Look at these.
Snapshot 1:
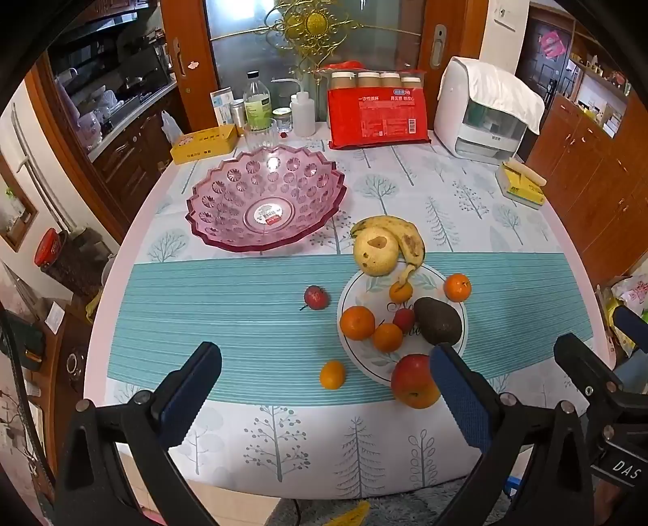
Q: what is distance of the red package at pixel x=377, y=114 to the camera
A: roughly 504 mm
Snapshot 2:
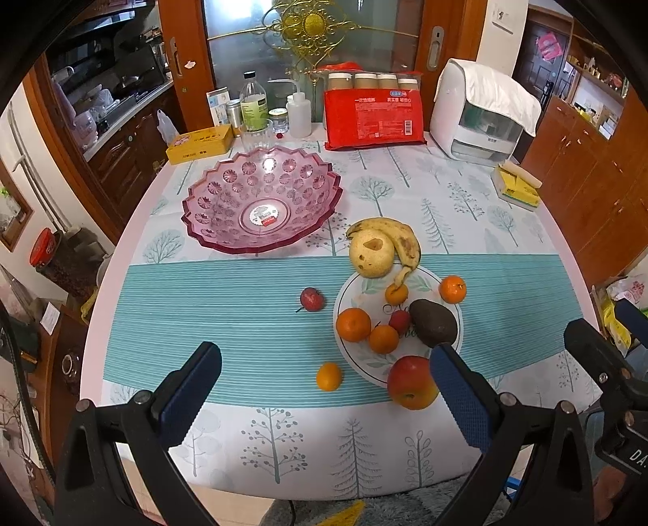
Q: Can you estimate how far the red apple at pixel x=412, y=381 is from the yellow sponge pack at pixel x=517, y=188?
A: roughly 568 mm
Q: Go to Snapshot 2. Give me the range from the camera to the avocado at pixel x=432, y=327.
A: roughly 296 mm
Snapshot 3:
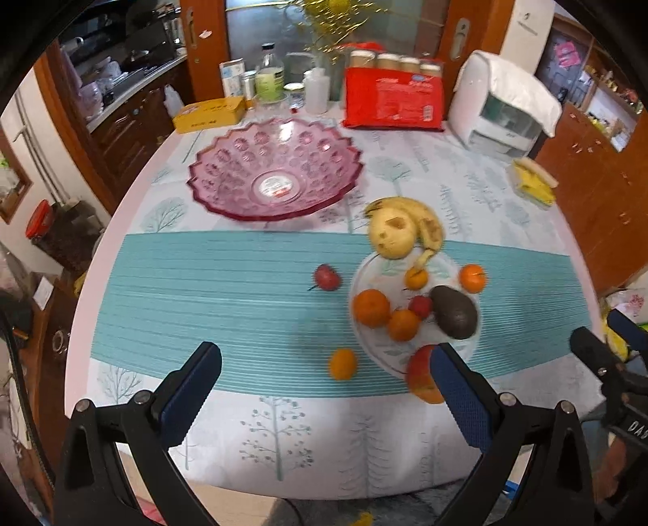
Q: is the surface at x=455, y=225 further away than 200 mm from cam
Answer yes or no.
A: yes
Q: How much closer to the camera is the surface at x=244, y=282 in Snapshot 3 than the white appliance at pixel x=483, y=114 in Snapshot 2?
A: 117 mm
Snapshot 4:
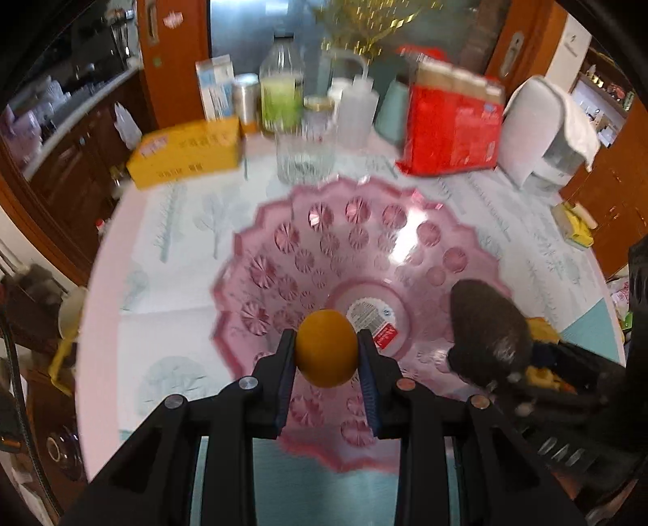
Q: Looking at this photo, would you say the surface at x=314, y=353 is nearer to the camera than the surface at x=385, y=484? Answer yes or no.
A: yes
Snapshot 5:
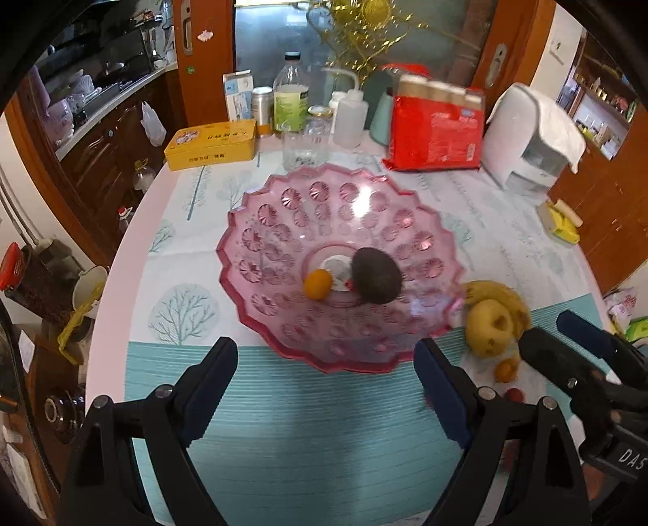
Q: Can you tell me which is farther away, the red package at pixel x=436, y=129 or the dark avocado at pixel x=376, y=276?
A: the red package
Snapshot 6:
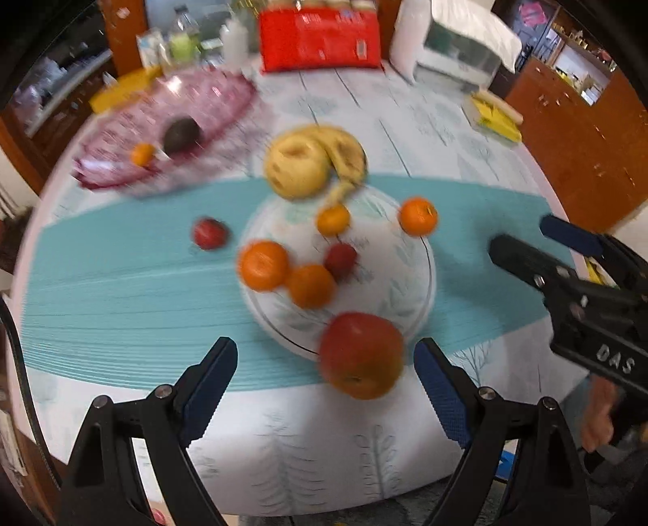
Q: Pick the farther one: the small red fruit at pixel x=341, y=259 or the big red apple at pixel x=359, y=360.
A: the small red fruit
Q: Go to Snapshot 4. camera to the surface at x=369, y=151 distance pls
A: roughly 403 mm
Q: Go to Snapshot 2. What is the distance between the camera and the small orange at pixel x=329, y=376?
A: roughly 281 mm
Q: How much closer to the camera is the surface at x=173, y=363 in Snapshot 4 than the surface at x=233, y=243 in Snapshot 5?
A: 54 mm
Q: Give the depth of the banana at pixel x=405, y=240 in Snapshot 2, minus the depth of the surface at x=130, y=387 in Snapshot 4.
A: 168 mm
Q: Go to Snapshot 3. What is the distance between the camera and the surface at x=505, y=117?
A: roughly 422 mm
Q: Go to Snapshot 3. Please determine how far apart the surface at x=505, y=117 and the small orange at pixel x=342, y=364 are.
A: roughly 704 mm
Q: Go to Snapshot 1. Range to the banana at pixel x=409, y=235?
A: roughly 347 mm
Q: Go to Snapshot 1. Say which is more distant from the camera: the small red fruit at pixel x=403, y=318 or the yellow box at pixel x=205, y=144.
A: the yellow box
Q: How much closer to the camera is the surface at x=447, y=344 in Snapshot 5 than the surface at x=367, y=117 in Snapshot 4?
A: 74 mm
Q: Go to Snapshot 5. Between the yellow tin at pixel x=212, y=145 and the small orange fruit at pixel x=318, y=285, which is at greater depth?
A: the yellow tin
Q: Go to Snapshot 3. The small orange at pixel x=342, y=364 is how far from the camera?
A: roughly 256 mm
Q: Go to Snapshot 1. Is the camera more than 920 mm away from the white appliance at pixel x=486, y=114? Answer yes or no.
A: no
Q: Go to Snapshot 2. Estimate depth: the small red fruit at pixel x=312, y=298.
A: roughly 330 mm
